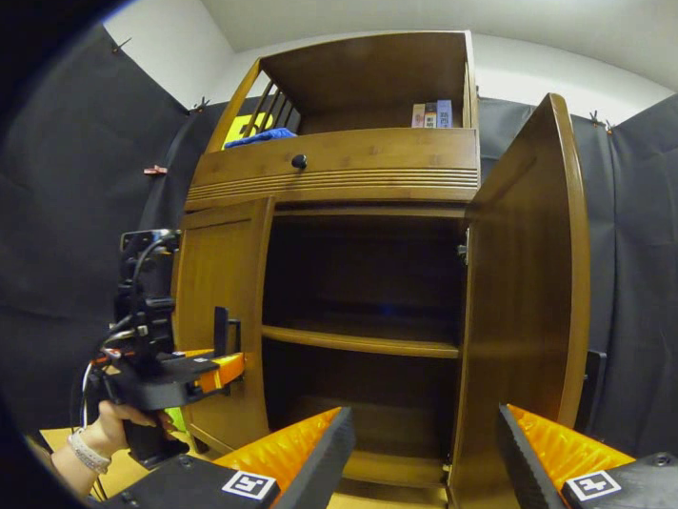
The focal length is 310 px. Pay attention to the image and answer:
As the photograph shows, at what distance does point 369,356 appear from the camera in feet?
2.524

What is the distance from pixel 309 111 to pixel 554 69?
4.305 ft

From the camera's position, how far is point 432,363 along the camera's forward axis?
2.358 ft

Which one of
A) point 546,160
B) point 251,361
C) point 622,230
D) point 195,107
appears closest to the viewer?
point 546,160

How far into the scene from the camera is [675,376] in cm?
38.4

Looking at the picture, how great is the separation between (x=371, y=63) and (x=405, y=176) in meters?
0.567

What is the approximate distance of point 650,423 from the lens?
0.403 meters

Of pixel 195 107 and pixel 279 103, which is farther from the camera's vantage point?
pixel 195 107

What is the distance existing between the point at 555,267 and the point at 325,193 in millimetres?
397

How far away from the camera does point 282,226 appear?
634 mm

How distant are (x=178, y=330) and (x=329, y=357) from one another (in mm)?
431

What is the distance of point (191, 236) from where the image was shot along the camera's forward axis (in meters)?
0.551

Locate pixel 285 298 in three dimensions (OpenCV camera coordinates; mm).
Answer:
(-156, 138, 854)

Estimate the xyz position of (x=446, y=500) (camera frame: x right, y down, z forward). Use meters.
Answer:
(0.158, 0.535, 0.378)

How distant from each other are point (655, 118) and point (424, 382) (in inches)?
52.21

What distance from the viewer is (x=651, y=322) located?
0.534 m

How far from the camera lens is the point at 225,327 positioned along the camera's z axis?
0.386 metres

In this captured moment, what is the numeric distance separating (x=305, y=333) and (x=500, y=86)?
1.377m

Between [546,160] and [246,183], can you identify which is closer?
[546,160]

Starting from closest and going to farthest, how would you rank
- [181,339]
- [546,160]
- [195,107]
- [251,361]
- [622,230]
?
[546,160] < [251,361] < [181,339] < [622,230] < [195,107]

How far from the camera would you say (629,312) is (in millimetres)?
631

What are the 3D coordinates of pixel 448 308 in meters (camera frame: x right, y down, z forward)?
(0.269, 0.153, 0.716)
